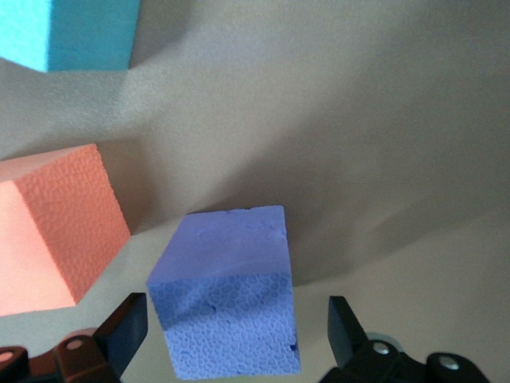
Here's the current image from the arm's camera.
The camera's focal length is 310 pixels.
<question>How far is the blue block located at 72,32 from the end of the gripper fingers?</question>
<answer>About 141 mm.</answer>
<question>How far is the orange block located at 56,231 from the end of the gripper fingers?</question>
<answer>About 95 mm.</answer>
